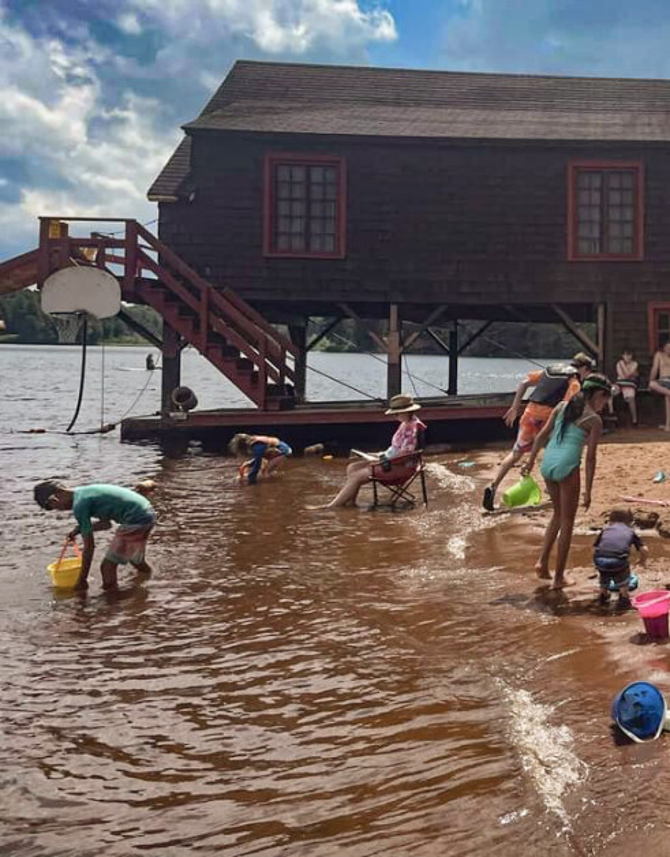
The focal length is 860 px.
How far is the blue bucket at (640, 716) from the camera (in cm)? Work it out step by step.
Edge pixels: (640, 680), (640, 743)
Actual size: about 29.2 cm
Size in the image = 743 - 680 = 63 px
Distance from the camera = focal length * actual size / size in the image = 860 * 29.2 / 63 = 398.6 cm
